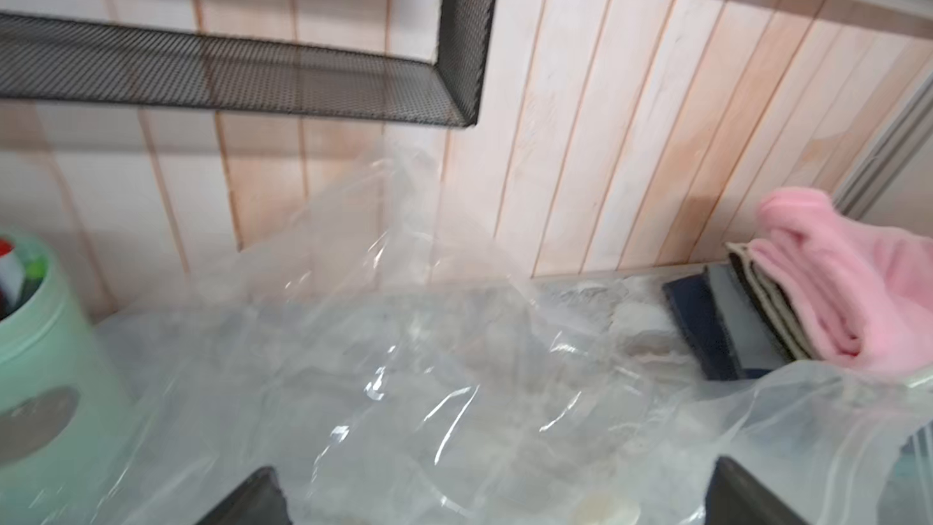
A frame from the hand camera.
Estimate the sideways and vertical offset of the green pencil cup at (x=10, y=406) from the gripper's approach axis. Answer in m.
Move the gripper 0.270 m left and 0.099 m down.
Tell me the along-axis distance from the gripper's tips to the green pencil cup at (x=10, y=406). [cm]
Close to 10.8 cm.
